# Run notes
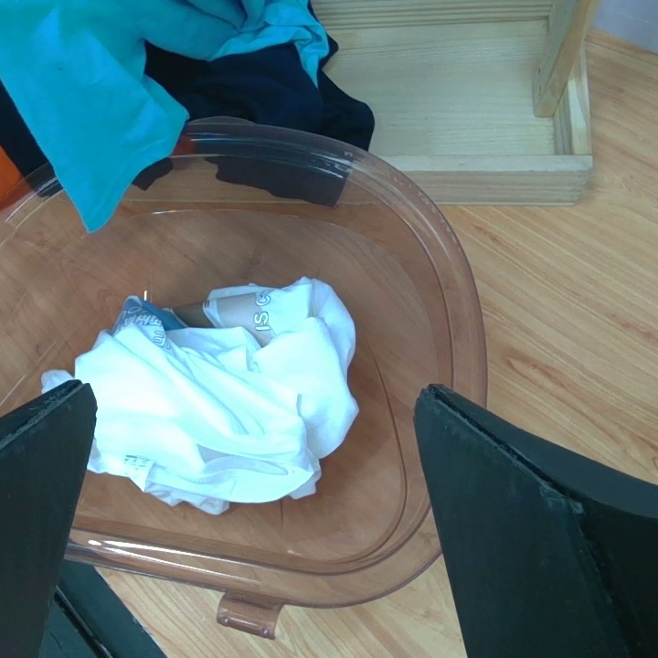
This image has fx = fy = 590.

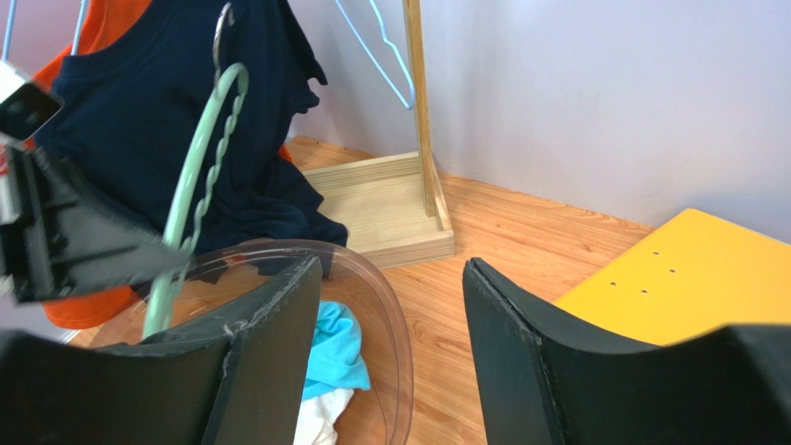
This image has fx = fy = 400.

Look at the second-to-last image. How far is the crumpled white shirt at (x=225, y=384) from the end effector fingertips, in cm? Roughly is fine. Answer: around 27 cm
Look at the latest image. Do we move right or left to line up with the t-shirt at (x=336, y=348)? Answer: left
